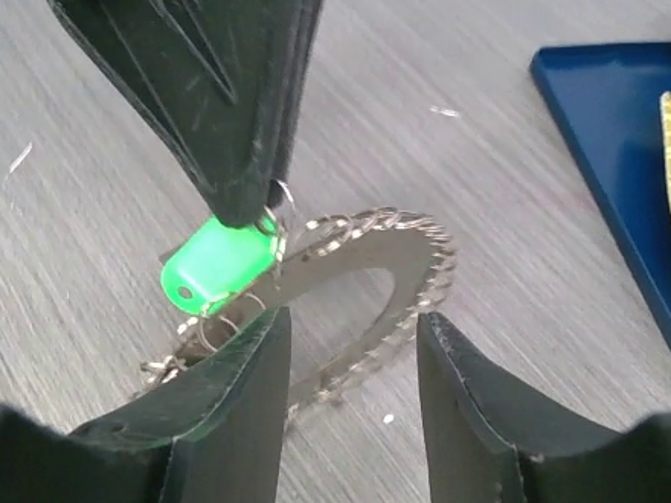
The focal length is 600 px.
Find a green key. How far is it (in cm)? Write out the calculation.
Location: (220, 265)
Opposite edges: (197, 230), (245, 287)
Apparent size = √((245 − 197)² + (287 − 230)²) = 75 px
True size ≈ 2.3 cm
Depth = focal length × true size / apparent size = 600 × 2.3 / 75 = 18.4 cm
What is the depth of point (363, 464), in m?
0.312
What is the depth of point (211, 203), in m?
0.171
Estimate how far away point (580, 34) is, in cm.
52.8
